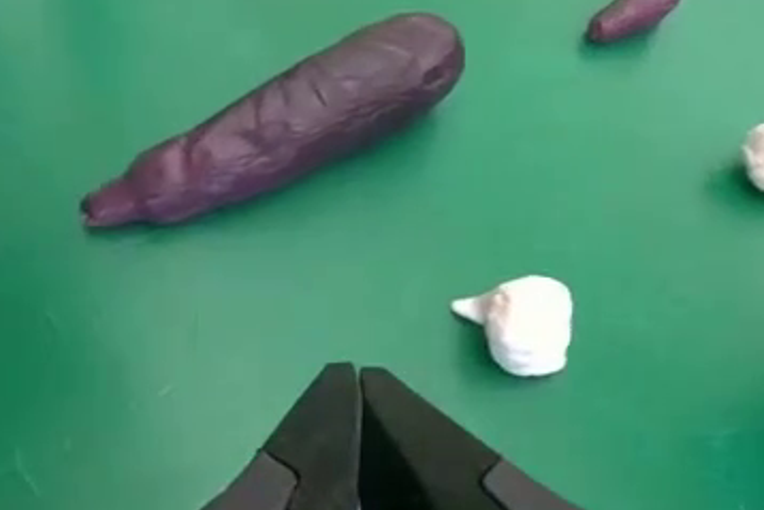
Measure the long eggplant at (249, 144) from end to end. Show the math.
Physical span ~ 15.9 cm
Opposite edges: (89, 225), (459, 40)
Apparent span = sqrt((459 - 89)**2 + (225 - 40)**2) = 414 px
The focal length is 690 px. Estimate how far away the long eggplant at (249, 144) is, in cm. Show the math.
Distance = focal length * physical span / apparent span = 690 * 15.9 / 414 = 26.5 cm
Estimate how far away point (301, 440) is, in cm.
7.7
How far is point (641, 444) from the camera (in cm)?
23.6
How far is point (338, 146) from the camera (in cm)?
26.0
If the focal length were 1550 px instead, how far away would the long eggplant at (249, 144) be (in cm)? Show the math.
Distance = focal length * physical span / apparent span = 1550 * 15.9 / 414 = 59.5 cm
